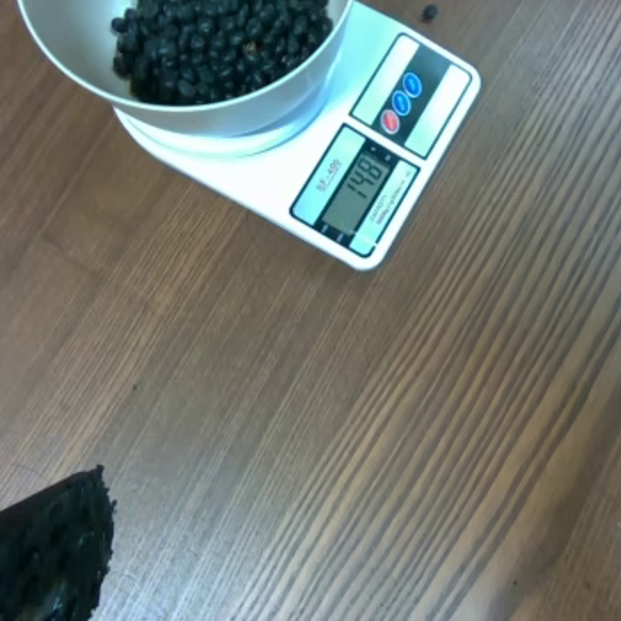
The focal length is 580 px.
State whether the scale at x=373, y=169 appears left or right of the gripper.
That's left.
Along the approach direction, how far must the gripper still advance to reach the scale at x=373, y=169? Roughly is fine.
Looks like 28 centimetres.
